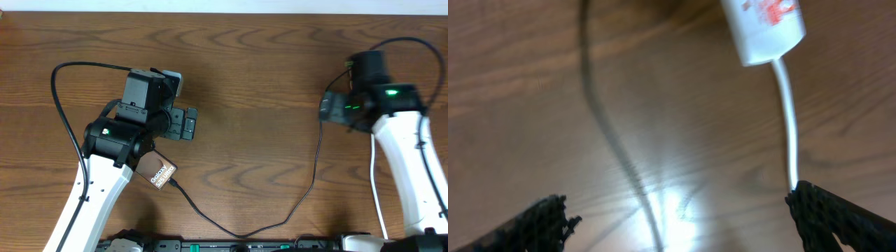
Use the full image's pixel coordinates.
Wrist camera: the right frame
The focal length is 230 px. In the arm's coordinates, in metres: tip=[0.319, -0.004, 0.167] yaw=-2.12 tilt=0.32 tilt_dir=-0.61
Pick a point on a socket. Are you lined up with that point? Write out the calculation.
Socket: pixel (764, 25)
Spot straight below the gripper: (667, 138)
Error right in the image: about 0.098 m
Error up in the image: about 0.122 m
Image right, in the arm's axes = (cos(yaw), sin(yaw)) = (cos(-2.12), sin(-2.12)) = (-0.522, -0.853)
Image up, in the arm's axes = (-sin(yaw), cos(yaw)) = (0.853, -0.522)
Move = error right * image right + error up * image up = 0.098 * (-0.522, -0.853) + 0.122 * (0.853, -0.522) = (0.053, -0.147) m
Target = tip + move = (0.319, -0.004) + (0.053, -0.147) = (0.372, -0.151) m
Distance to move = sqrt(0.053^2 + (-0.147)^2) = 0.156 m
Lined up (within 0.02 m)? 0.156 >= 0.02, so no
